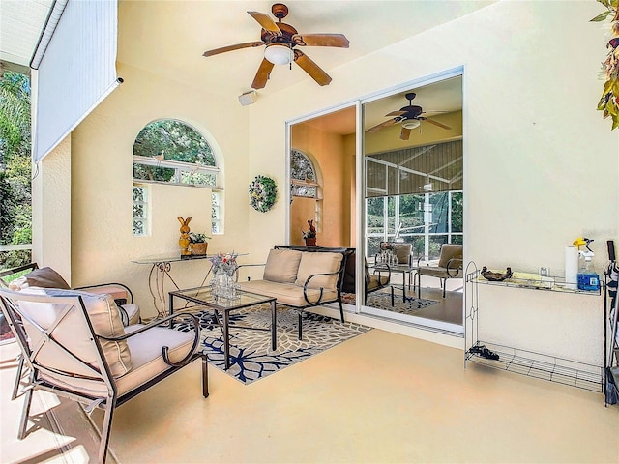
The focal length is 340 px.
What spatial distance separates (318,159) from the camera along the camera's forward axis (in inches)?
200

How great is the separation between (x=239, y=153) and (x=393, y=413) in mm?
4438

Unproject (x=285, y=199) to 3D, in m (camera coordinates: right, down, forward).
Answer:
(-0.36, -0.49, 5.09)

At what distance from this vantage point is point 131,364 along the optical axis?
1822 mm

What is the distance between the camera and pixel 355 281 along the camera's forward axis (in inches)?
169

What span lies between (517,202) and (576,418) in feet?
5.43

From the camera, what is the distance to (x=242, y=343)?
134 inches

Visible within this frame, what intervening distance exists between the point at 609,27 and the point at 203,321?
418 centimetres

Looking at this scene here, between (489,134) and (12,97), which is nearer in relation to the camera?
(489,134)

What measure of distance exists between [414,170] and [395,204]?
465mm

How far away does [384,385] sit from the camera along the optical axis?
2.55m

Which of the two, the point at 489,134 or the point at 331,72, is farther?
the point at 331,72

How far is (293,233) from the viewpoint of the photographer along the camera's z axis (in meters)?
5.11

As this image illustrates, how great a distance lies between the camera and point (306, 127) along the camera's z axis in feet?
16.5

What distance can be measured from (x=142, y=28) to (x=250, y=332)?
3.41 meters

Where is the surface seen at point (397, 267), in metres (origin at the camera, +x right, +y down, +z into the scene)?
(1.12, 0.45, 4.24)

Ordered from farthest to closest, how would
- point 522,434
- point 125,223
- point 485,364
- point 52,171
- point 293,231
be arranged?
point 293,231 → point 125,223 → point 52,171 → point 485,364 → point 522,434

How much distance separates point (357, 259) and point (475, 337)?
1619 mm

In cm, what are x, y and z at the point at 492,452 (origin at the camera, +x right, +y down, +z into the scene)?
(99, 119, 181)

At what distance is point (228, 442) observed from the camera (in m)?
1.88

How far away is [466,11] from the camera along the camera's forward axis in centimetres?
315

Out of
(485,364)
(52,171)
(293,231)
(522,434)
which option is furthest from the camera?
(293,231)
